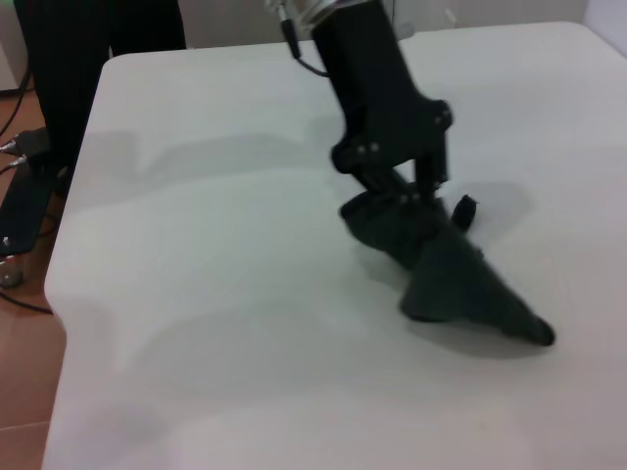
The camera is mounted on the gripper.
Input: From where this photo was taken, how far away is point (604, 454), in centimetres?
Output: Around 32.9 cm.
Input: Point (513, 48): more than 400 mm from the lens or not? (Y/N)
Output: Y
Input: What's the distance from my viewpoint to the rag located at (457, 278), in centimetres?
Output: Close to 35.1 cm.
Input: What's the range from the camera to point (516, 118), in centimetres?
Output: Point (516, 118) sits about 59.4 cm away.
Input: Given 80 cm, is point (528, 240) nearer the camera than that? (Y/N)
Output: Y
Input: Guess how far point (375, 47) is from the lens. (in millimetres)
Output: Estimated at 342 mm.
